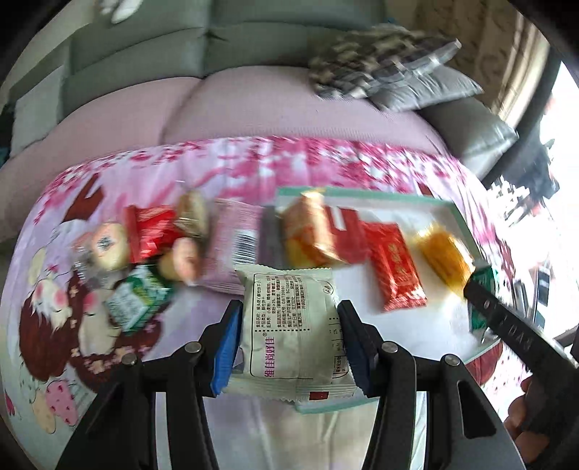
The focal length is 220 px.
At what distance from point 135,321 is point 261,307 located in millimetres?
149

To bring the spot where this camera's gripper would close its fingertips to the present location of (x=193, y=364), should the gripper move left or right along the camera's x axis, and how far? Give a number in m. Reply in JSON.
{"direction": "left", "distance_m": 0.033}

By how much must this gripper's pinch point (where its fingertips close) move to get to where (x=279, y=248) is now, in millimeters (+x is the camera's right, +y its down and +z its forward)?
(-8, -35, 82)

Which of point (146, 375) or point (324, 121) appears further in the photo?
point (324, 121)

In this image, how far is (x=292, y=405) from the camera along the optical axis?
0.16 meters

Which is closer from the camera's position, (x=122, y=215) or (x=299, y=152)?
(x=122, y=215)

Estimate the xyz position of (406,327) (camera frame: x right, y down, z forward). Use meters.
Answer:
(0.130, 0.086, 0.208)

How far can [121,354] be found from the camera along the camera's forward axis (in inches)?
6.38

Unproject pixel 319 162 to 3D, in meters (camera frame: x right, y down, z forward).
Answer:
(0.048, -0.135, 0.327)

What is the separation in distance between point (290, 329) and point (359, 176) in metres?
0.29

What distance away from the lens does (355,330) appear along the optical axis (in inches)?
3.52

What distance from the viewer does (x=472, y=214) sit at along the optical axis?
326mm

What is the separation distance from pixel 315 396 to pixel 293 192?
215mm

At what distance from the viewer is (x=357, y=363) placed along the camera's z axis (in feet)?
0.27

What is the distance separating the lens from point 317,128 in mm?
392

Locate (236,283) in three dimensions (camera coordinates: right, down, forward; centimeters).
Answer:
(-4.8, 3.2, 19.9)

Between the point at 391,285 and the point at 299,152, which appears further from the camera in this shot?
the point at 299,152

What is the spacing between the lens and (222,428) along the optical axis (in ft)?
0.47

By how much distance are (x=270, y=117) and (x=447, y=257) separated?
1.302 feet

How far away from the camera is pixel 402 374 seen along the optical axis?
0.06 m

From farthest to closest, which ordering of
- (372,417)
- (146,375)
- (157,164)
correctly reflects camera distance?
1. (157,164)
2. (372,417)
3. (146,375)

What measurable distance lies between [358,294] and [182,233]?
0.19 m

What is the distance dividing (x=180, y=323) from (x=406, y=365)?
0.20m

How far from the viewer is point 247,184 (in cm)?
28.7

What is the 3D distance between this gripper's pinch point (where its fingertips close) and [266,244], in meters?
0.11

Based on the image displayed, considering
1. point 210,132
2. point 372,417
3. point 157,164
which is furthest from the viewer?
point 210,132

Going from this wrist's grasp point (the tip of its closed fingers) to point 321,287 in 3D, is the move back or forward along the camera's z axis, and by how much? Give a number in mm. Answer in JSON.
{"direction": "back", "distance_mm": 19}
